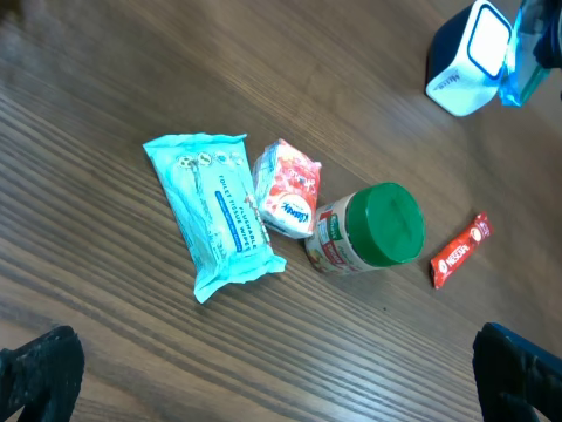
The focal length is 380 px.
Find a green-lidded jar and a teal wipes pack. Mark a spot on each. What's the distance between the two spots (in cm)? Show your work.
Green-lidded jar: at (368, 226), depth ≈ 28.3 cm
Teal wipes pack: at (199, 160), depth ≈ 28.5 cm
Gap across the image ≈ 13.5 cm
Depth gap = 28.5 - 28.3 = 0.2 cm
Distance = √(gap across the image² + depth gap²) = √(13.5² + 0.2²) = 13.5 cm
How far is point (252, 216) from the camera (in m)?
0.285
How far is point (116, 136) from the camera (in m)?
0.285
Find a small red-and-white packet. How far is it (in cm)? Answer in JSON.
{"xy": [459, 250], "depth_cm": 45.2}
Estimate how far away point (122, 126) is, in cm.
28.9
